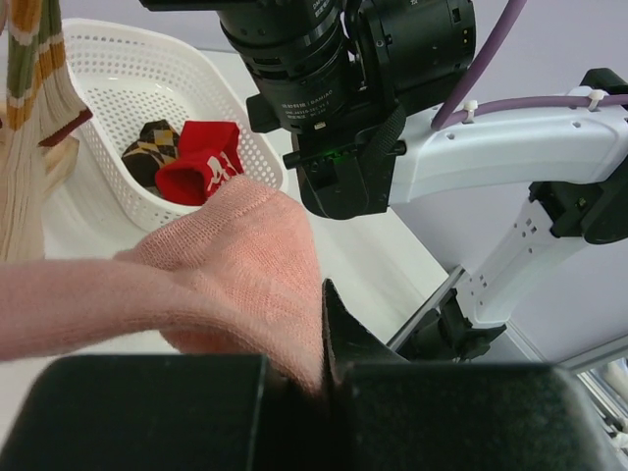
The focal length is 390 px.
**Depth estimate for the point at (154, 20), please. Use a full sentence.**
Seen from the camera, the point at (154, 20) lies at a depth of 73.0cm.

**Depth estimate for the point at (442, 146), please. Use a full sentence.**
Seen from the camera, the point at (442, 146) lies at a depth of 25.7cm.

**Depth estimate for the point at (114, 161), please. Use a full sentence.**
Seen from the camera, the point at (114, 161) lies at a depth of 41.4cm.

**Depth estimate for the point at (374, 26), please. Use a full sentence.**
Seen from the camera, the point at (374, 26) lies at a depth of 19.1cm.

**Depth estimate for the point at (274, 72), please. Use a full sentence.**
Seen from the camera, the point at (274, 72) lies at a depth of 19.2cm.

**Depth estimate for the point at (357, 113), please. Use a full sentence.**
Seen from the camera, the point at (357, 113) lies at a depth of 23.6cm.

